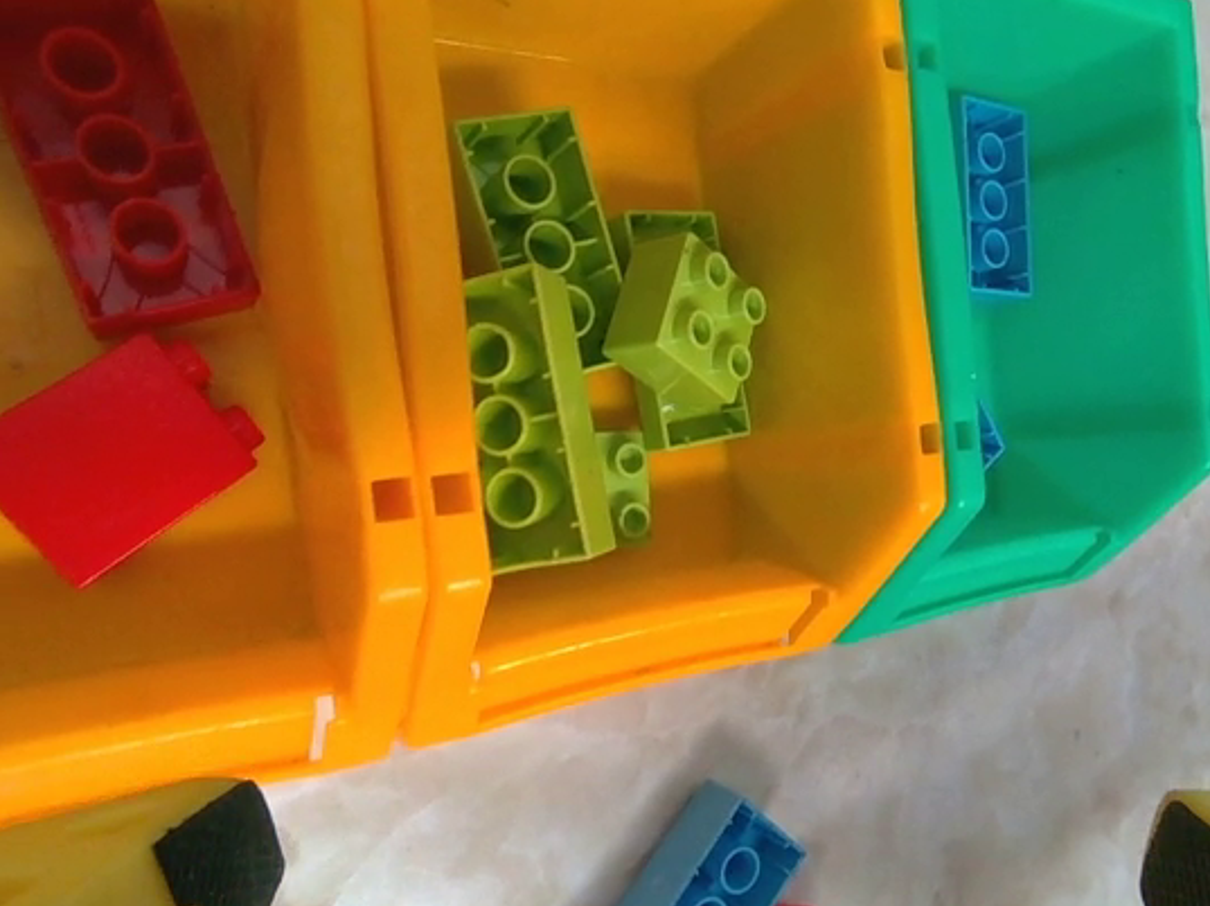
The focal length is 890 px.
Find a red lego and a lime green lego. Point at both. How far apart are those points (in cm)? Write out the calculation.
Red lego: at (120, 447), depth ≈ 16.2 cm
Lime green lego: at (546, 508), depth ≈ 19.3 cm
Gap in the image plane ≈ 7.4 cm
Depth gap = 19.3 − 16.2 = 3.1 cm
Distance = √(gap in the image plane² + depth gap²) = √(7.4² + 3.1²) = 8.0 cm
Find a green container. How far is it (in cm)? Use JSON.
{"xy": [1098, 379], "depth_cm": 29.5}
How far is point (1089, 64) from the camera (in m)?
0.276
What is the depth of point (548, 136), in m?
0.218
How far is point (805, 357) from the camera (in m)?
0.231
